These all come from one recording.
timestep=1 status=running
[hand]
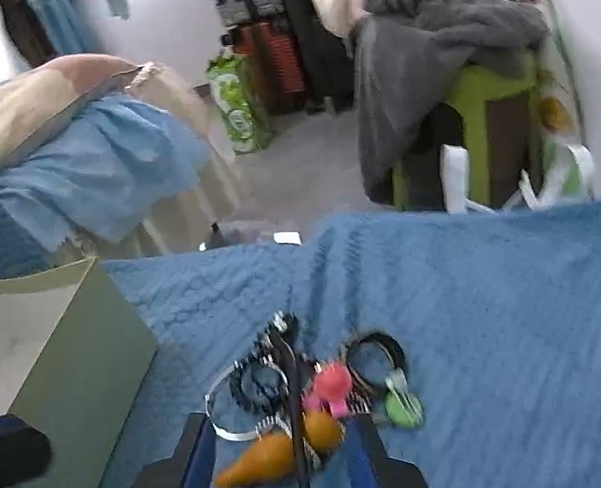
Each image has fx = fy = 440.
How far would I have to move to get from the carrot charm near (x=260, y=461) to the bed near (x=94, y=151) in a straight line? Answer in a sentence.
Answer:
I'd say 60.0 cm.
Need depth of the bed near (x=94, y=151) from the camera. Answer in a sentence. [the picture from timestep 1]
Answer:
That's 66.0 cm.
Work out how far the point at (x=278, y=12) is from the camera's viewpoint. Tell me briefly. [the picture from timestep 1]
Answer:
Depth: 148.6 cm.
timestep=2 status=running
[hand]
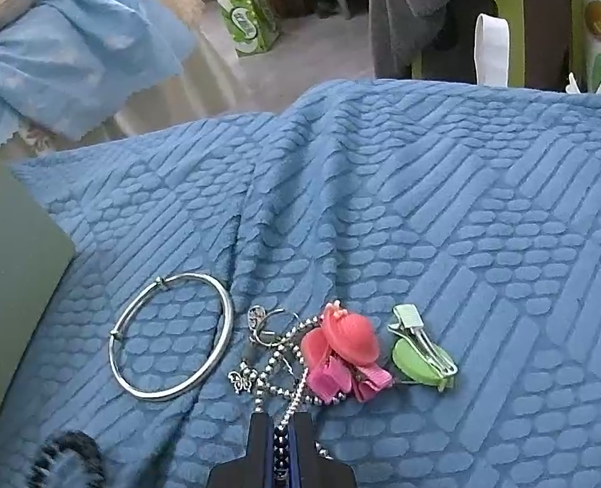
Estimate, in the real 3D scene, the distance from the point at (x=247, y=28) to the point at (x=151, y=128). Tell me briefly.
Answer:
approx 78.0 cm
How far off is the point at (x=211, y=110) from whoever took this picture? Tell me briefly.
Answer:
90.5 cm.
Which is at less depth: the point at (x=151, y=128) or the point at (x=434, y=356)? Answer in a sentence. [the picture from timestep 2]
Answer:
The point at (x=434, y=356) is nearer.
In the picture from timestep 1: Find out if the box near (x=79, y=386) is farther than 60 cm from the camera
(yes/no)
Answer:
no
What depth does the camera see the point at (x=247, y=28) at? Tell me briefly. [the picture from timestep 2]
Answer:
Depth: 131.2 cm.
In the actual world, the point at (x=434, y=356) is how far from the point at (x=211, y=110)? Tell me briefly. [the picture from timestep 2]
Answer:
Roughly 85.7 cm in a straight line.
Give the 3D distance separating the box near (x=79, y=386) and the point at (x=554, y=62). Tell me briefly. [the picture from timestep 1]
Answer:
approx 95.3 cm
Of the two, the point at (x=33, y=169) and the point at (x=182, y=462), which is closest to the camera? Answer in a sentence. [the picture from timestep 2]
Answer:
That would be the point at (x=182, y=462).
